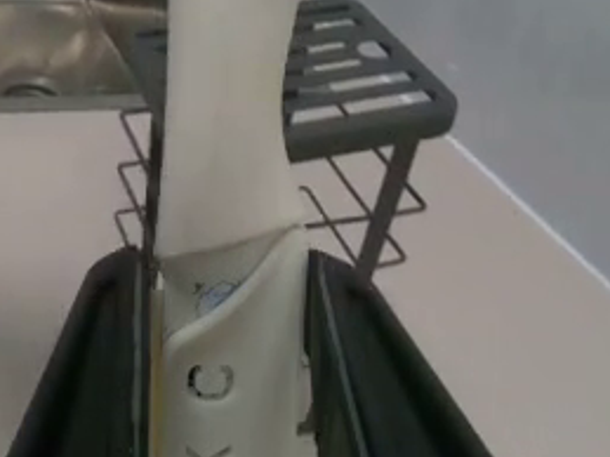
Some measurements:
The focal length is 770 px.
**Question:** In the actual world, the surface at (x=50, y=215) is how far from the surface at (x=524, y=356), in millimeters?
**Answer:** 373

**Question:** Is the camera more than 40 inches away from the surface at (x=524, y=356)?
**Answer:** no

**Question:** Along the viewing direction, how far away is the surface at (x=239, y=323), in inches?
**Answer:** 4.4

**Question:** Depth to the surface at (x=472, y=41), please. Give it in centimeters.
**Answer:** 78.7

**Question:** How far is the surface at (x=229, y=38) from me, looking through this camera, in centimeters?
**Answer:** 10.4

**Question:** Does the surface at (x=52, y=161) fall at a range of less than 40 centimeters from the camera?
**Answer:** no

